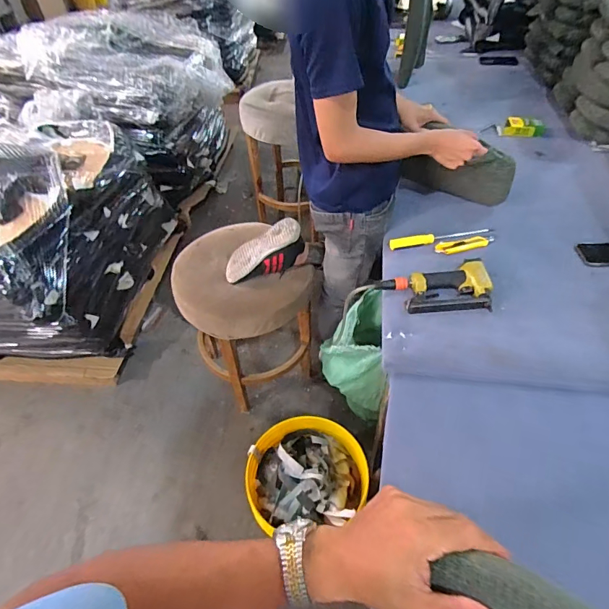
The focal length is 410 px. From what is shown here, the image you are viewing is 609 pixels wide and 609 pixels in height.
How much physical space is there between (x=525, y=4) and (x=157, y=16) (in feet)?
6.271

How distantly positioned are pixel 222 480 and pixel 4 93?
83.32 inches

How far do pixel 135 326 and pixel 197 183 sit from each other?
98.5 cm

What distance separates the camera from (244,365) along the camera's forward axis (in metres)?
1.891

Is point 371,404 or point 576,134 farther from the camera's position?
point 576,134

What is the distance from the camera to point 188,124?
7.210 feet

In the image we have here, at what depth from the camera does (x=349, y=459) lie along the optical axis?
1.198 meters

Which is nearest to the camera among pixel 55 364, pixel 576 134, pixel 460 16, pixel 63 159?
pixel 576 134

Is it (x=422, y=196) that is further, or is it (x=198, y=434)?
(x=198, y=434)

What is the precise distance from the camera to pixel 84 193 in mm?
1568

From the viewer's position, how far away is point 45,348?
167.1cm

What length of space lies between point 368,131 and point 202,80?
159.0cm

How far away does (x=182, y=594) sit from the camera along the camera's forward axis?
0.321 m

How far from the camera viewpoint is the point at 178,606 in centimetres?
31.8

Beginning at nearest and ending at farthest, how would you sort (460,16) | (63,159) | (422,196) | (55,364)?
(422,196)
(63,159)
(55,364)
(460,16)

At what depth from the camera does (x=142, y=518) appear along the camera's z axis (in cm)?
144.3

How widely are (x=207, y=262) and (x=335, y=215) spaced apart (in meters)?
0.483

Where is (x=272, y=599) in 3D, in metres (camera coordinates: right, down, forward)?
(-0.025, 0.238, 0.327)

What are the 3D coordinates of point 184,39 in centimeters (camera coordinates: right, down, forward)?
(-68.6, -152.0, 235.6)

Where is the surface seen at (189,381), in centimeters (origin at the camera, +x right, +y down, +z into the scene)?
(-48.7, 32.5, 173.3)

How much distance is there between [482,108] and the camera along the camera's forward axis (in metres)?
1.589

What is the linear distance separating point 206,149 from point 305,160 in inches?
65.13
